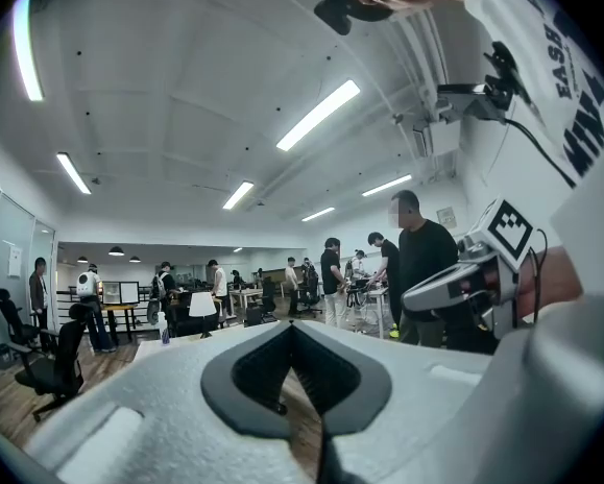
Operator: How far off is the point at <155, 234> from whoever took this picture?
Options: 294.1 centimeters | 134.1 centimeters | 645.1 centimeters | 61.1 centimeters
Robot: 294.1 centimeters
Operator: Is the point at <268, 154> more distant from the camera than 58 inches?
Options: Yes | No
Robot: Yes
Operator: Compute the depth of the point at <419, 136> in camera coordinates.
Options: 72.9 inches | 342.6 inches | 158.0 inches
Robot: 72.9 inches
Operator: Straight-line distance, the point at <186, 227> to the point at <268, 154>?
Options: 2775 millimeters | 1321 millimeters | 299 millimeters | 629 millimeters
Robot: 2775 millimeters
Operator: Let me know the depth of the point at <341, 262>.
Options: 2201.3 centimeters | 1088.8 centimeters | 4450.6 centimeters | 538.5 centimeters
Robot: 538.5 centimeters
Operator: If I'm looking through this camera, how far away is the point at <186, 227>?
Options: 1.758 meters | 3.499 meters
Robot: 3.499 meters
